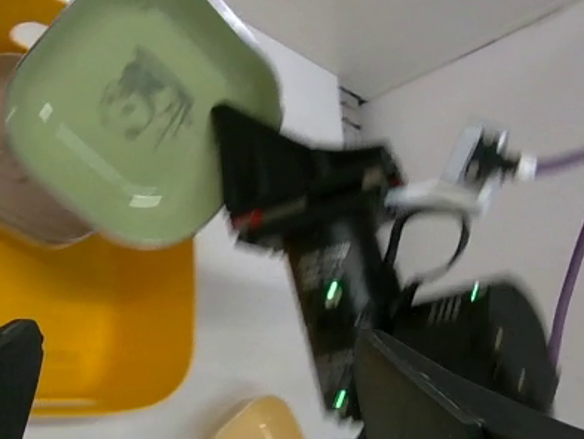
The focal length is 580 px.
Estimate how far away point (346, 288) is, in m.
0.319
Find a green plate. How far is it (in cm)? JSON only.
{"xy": [114, 92], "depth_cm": 35.3}
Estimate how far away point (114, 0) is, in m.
0.322
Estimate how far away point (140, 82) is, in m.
0.355
